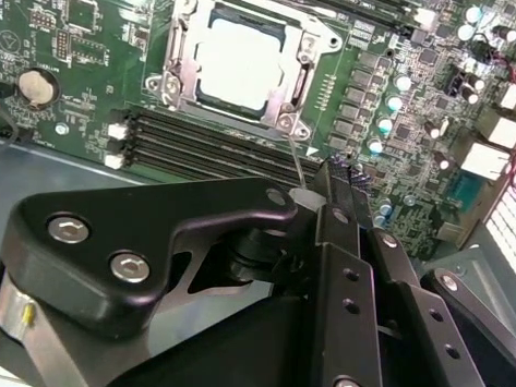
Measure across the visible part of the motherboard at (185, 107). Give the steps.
Physical span ≈ 29.6 cm
Edge pixels: (4, 107), (488, 107)
Apparent span = 488 − 4 = 484 px
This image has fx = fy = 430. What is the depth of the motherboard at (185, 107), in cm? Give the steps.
Depth = focal length × physical span / apparent span = 430 × 29.6 / 484 = 26.3 cm
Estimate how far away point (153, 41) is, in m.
0.245
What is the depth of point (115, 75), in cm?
25.6
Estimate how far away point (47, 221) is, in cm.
7.3
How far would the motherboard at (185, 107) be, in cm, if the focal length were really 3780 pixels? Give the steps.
Depth = focal length × physical span / apparent span = 3780 × 29.6 / 484 = 231.2 cm
